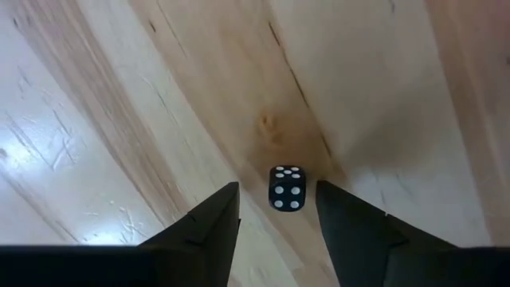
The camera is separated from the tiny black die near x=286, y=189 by 9.3 cm.
